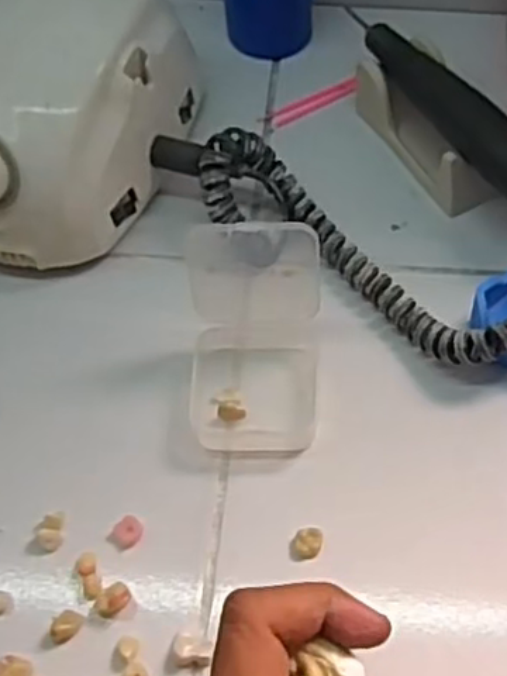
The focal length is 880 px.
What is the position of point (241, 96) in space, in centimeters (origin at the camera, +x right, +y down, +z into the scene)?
(-0.5, -13.4, 50.3)

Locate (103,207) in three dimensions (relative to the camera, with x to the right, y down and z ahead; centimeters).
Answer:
(-6.9, -6.1, 43.0)

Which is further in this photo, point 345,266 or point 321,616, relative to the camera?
point 345,266

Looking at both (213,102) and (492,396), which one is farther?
(213,102)

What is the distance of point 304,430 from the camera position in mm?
390

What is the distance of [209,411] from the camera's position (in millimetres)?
401

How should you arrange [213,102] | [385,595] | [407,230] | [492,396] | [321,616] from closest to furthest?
[321,616]
[385,595]
[492,396]
[407,230]
[213,102]

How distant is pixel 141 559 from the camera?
371 mm

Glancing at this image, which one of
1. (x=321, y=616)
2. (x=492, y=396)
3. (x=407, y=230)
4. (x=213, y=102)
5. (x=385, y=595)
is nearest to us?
(x=321, y=616)

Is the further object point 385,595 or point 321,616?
point 385,595

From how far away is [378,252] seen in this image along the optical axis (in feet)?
1.449

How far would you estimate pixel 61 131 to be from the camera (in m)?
0.409

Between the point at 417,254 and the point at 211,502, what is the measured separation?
16.5 centimetres

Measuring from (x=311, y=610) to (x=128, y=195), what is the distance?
9.50 inches

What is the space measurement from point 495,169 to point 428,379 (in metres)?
0.107

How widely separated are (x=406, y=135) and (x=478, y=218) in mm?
62

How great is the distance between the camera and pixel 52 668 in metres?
0.348

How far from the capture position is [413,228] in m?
0.450

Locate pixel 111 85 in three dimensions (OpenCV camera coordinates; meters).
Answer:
(-0.063, -0.114, 0.417)

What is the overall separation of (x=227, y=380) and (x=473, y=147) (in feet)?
0.542

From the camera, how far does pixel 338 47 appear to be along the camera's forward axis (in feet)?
1.721

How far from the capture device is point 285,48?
518 mm

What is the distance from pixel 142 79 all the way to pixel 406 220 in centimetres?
14.5
